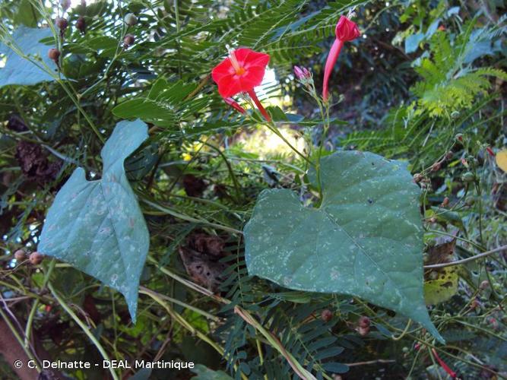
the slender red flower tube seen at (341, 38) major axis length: 0.034 m.
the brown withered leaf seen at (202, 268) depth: 0.383 m.
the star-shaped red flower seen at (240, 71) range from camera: 0.316 m.
